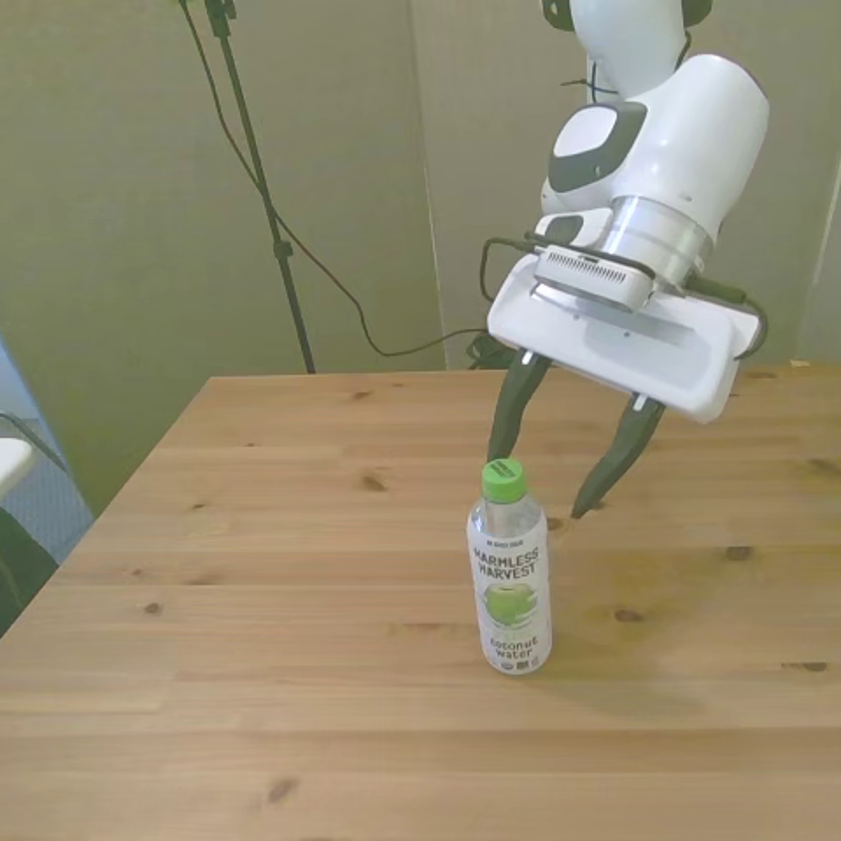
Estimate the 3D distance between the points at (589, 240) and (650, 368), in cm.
10.8
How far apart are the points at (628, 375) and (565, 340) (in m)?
0.060
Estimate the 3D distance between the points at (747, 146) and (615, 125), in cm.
9.9
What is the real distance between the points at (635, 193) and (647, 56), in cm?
25.8
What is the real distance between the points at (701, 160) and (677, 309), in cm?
10.7
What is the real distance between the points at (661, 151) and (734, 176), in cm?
5.6
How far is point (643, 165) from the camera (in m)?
0.502
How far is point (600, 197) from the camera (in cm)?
55.0
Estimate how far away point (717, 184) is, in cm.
49.0
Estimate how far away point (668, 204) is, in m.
0.483
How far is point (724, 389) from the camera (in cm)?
47.3
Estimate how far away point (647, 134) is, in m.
0.510
